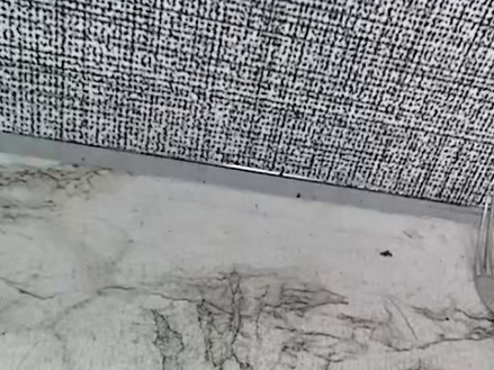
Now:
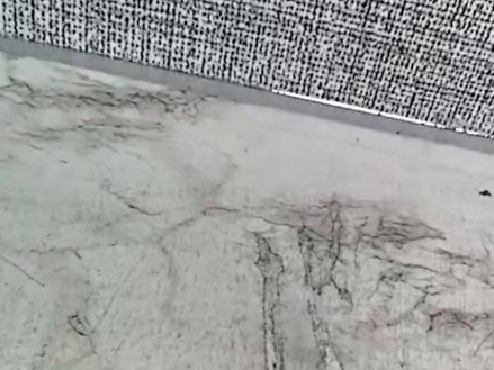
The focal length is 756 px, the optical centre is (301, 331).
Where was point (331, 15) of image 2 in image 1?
[224, 83]
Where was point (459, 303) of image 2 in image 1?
[362, 368]
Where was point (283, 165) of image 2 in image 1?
[180, 237]
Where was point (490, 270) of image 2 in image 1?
[392, 332]
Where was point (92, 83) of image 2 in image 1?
out of view
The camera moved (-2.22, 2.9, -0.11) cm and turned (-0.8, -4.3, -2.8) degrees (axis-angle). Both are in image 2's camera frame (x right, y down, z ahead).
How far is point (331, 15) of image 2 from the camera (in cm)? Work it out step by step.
In image 1: (224, 83)
Lens distortion: small, but non-square pixels can throw off triangulation
Depth by eye ≈ 42.1 cm
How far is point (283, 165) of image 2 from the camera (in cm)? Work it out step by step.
In image 1: (180, 237)
Lens distortion: small, but non-square pixels can throw off triangulation
Depth by eye ≈ 41.2 cm
